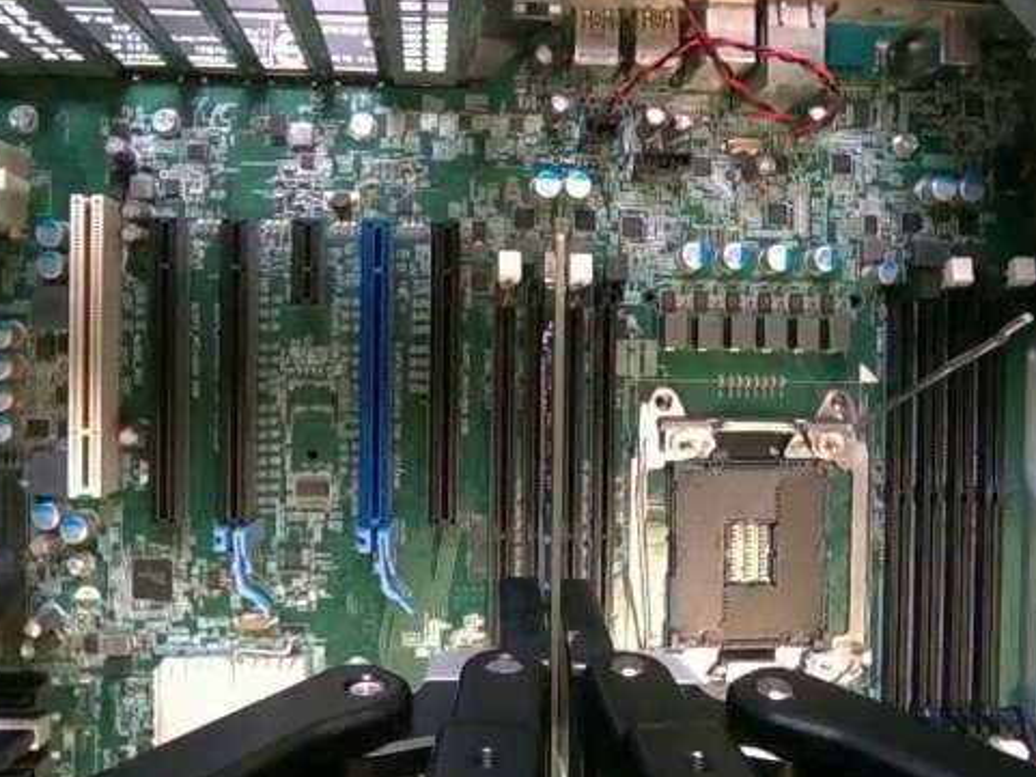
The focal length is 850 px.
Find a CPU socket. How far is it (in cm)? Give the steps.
Location: (754, 539)
Endpoints: (626, 533), (870, 536)
Size in the image = sqrt((870 - 626)**2 + (536 - 533)**2) = 244 px
Actual size ~ 7.8 cm
Depth = focal length * actual size / size in the image = 850 * 7.8 / 244 = 27.2 cm
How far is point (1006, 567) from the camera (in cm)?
27.0
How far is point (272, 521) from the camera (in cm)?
25.7
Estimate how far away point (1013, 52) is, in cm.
26.9
